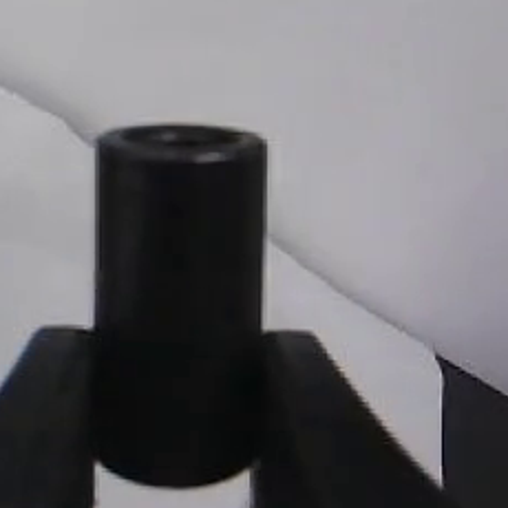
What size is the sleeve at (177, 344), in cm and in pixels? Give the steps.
True size ≈ 3.6 cm
Opposite edges: (177, 127), (177, 489)
Size in pixels = 489 − 127 = 362 px
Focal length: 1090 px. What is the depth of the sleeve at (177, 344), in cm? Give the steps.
Distance from the camera = focal length × true size / size in pixels = 1090 × 3.6 / 362 = 10.8 cm
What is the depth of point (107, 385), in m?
0.111
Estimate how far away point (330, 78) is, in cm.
71.2
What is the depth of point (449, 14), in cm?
67.6
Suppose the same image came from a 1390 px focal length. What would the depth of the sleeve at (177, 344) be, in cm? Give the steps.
Distance from the camera = focal length × true size / size in pixels = 1390 × 3.6 / 362 = 13.8 cm
